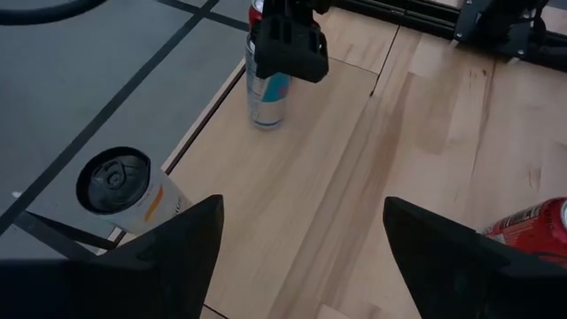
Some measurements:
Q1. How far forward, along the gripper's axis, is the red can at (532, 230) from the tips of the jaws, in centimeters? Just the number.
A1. 15.9

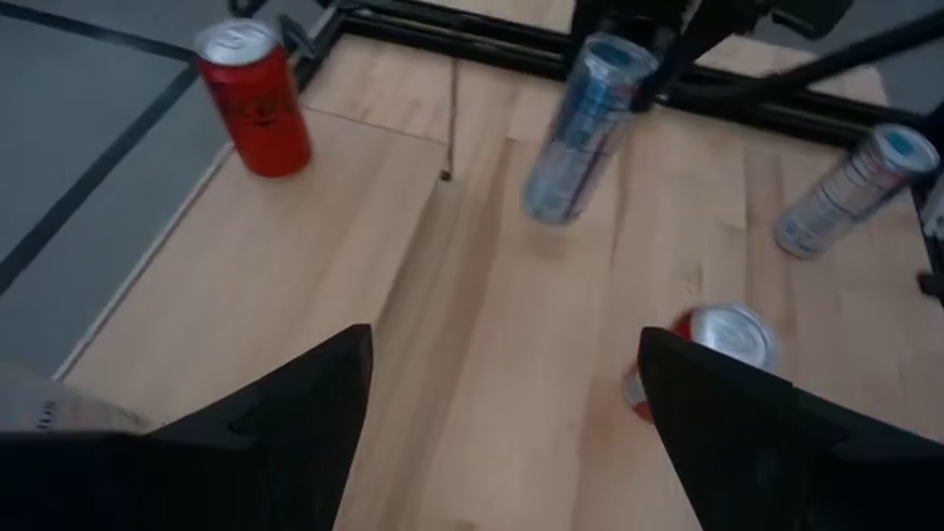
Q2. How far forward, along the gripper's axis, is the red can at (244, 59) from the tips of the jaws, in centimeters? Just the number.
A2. 28.0

